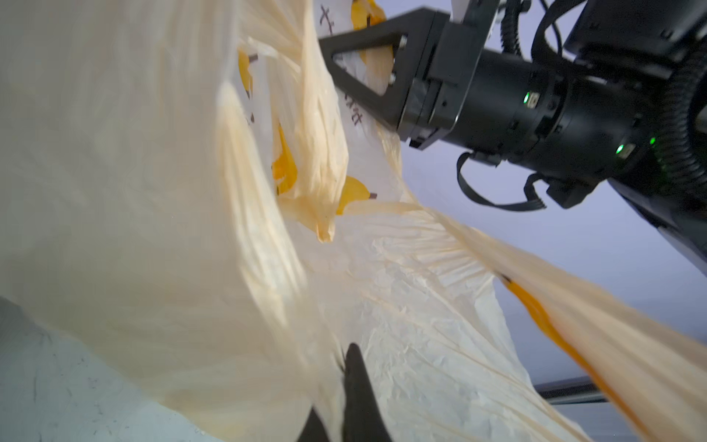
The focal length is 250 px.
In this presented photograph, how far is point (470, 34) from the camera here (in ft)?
0.411

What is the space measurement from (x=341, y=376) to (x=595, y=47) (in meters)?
0.202

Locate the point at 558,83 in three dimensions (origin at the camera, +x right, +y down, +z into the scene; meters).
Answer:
(0.123, -0.073, 0.144)

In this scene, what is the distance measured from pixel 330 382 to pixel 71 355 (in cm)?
26.3

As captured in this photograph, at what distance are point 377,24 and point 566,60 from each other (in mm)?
116

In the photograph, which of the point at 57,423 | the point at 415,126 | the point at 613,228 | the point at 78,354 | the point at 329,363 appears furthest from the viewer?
the point at 613,228

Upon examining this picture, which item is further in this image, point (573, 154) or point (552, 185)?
point (552, 185)

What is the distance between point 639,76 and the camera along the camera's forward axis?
134 millimetres

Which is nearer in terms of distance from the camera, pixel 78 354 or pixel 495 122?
pixel 495 122

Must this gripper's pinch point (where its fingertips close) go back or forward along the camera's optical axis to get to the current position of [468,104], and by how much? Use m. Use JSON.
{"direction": "forward", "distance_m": 0.054}

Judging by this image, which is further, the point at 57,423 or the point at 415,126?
the point at 57,423

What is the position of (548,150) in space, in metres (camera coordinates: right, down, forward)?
(0.124, -0.038, 0.152)

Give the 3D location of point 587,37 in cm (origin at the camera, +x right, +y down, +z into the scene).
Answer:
(13.3, -9.3, 13.6)

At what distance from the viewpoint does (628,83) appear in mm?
139

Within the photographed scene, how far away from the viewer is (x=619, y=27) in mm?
126

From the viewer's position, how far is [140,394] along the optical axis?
0.219 meters

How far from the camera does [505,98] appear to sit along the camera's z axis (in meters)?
0.145

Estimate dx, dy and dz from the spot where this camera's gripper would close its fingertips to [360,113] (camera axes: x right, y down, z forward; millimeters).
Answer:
(10, -118, 76)

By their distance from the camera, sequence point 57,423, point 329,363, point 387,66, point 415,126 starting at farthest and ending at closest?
point 57,423 > point 387,66 > point 415,126 > point 329,363

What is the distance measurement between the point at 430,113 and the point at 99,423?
32.4 cm

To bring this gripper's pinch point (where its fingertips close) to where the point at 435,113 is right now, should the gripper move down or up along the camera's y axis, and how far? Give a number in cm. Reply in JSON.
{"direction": "up", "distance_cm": 10.2}

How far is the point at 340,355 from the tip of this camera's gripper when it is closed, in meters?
0.011

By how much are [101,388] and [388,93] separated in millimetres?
313

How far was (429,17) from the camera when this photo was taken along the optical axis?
14.0 cm

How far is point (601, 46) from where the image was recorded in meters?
0.134

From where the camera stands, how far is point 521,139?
0.498 ft

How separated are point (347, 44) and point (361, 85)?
0.083 ft
